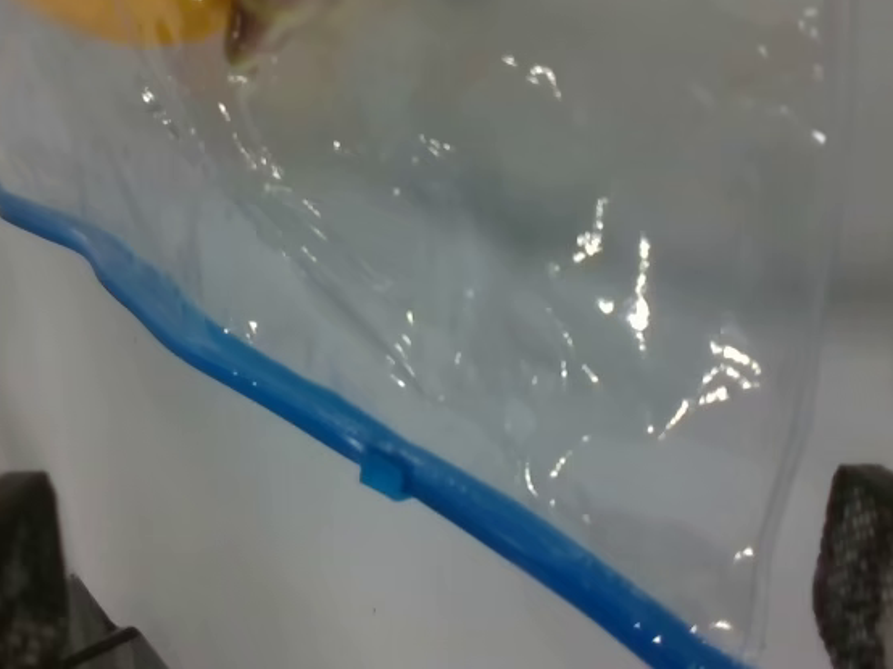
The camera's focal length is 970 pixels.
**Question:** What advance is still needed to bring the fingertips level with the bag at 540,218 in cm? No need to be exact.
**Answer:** About 9 cm.

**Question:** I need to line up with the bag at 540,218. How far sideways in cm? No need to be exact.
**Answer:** Maybe 2 cm to the right.

